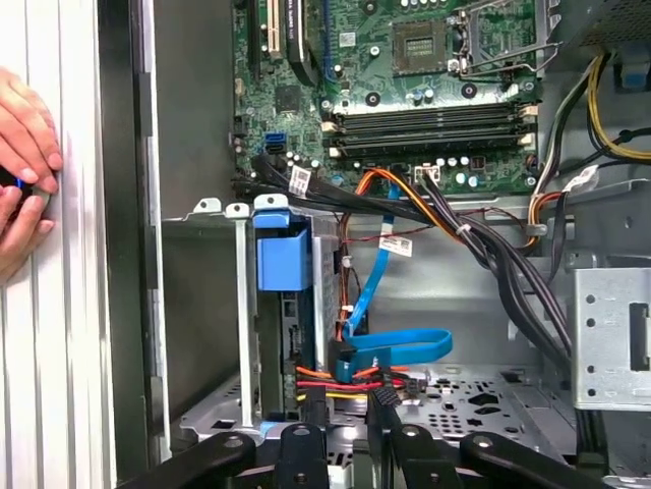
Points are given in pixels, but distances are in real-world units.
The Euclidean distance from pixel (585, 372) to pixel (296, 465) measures 0.142 meters.
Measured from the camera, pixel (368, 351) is 0.217 meters away.
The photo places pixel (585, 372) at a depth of 0.173 meters.
